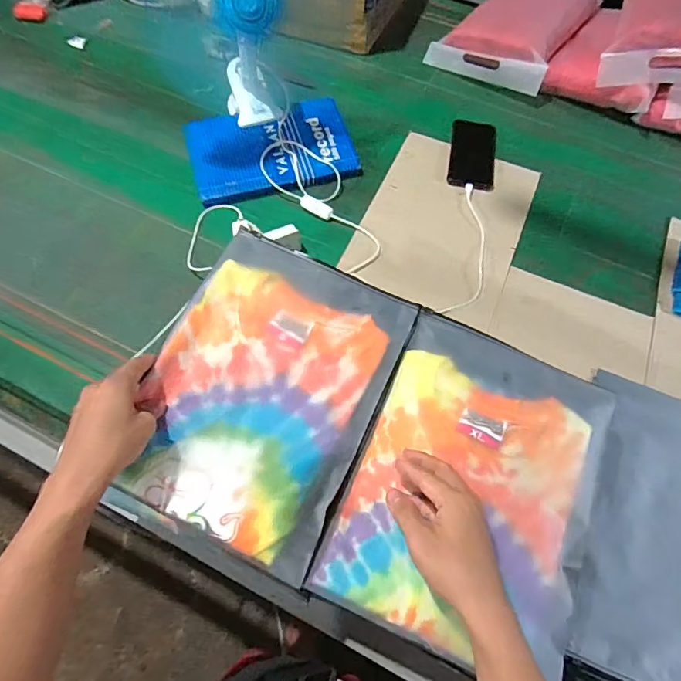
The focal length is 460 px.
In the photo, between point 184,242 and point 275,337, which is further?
point 184,242

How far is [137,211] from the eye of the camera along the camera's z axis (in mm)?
766

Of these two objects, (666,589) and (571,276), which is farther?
(571,276)

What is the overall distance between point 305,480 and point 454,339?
0.810 ft

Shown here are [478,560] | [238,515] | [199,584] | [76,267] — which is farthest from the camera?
[199,584]

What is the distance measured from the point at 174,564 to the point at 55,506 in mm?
1108

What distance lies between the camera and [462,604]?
35.1 cm

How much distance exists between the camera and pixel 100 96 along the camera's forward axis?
3.056 feet

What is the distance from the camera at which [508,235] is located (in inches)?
29.83

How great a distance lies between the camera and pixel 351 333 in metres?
0.549

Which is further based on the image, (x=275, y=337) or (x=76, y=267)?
(x=76, y=267)

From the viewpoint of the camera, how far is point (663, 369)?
670 mm

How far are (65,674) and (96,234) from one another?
115.8 centimetres

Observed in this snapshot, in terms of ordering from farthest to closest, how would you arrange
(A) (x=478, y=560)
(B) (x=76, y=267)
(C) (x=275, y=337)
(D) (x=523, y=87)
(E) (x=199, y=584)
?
1. (E) (x=199, y=584)
2. (D) (x=523, y=87)
3. (B) (x=76, y=267)
4. (C) (x=275, y=337)
5. (A) (x=478, y=560)

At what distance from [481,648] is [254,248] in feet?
1.587

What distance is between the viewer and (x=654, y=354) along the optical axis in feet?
2.236

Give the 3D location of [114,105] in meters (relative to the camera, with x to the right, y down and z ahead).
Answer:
(-0.456, -0.475, 0.922)

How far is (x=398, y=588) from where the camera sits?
1.402 feet

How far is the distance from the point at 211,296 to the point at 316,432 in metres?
0.205

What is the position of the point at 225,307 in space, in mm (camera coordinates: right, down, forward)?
(-136, -39, 543)

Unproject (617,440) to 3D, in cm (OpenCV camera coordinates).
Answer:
(37.9, 13.7, 62.4)

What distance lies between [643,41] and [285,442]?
2.970 feet

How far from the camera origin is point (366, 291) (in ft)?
1.918
